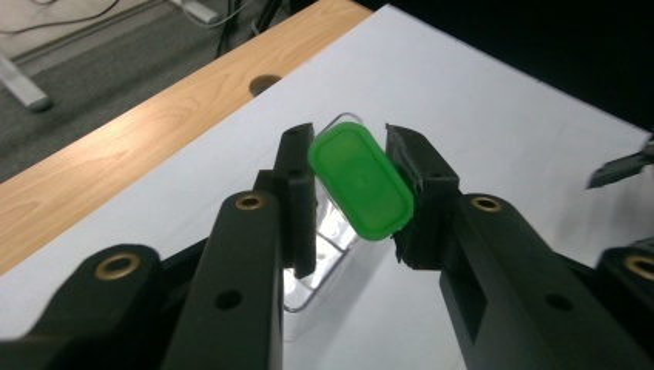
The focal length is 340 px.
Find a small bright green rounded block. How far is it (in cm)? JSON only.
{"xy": [355, 171], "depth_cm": 8.7}
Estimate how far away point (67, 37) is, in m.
1.373
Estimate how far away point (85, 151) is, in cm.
33.0
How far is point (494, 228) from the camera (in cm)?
7.1
